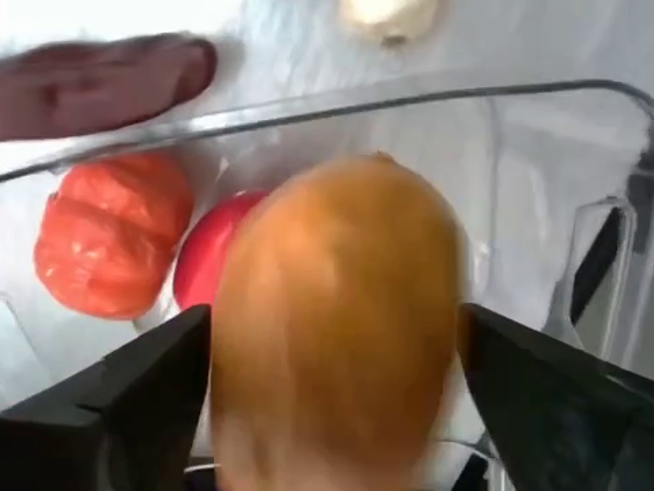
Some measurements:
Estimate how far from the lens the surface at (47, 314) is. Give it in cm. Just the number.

27.8

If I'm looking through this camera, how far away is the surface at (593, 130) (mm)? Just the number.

250

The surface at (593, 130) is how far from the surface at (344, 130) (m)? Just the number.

0.136

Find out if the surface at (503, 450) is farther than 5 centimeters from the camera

Yes

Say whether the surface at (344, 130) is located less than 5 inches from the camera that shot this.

No

